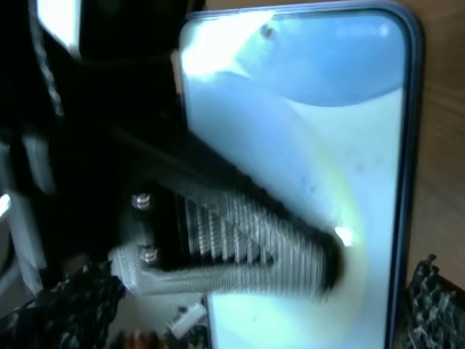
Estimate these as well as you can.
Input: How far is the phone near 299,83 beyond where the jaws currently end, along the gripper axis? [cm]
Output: 1.7 centimeters.
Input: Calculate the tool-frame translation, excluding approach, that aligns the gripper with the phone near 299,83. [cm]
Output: 0.8 centimeters right, then 4.8 centimeters up.
